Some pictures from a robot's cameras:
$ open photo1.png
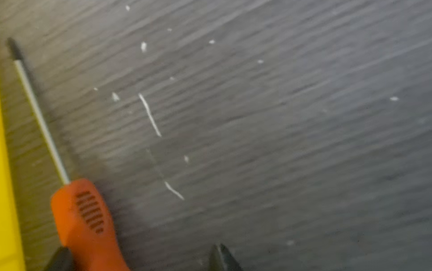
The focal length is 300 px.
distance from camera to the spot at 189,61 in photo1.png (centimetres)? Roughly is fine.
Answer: 11 centimetres
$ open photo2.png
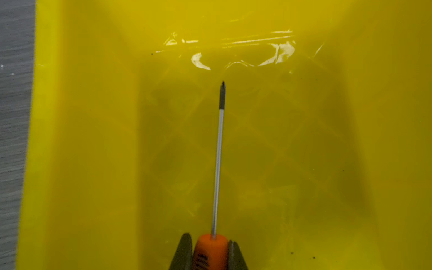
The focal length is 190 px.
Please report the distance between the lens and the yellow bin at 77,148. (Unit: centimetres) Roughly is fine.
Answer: 8 centimetres
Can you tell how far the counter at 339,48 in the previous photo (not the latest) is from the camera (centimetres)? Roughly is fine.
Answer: 10 centimetres
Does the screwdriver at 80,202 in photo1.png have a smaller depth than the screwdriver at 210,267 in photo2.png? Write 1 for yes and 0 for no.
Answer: 0
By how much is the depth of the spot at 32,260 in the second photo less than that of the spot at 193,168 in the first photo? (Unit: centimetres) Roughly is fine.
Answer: 5 centimetres
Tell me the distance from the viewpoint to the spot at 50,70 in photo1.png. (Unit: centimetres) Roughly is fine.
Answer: 12 centimetres
